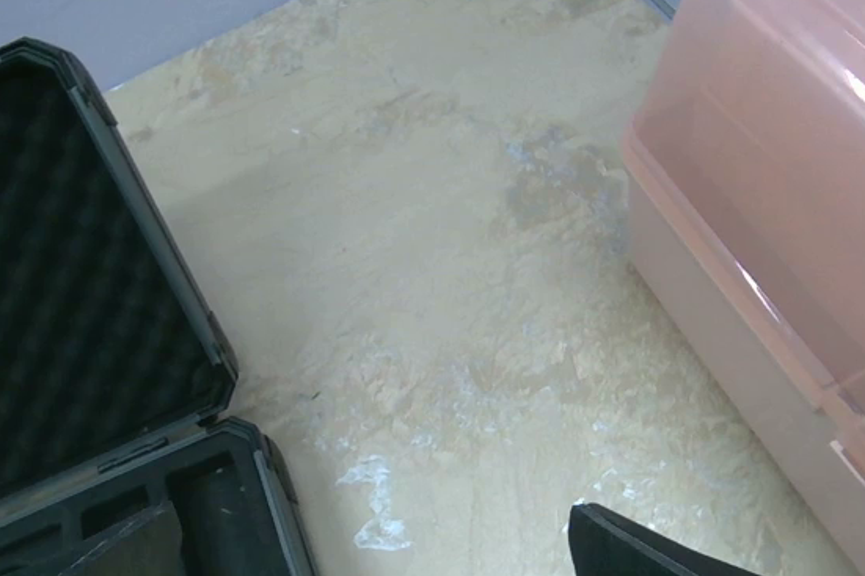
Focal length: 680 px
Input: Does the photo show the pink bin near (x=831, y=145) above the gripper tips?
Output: Yes.
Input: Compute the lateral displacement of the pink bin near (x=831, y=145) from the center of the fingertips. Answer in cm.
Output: Approximately 16 cm to the right.
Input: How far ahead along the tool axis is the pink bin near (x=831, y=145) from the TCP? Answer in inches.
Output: Still 5 in.
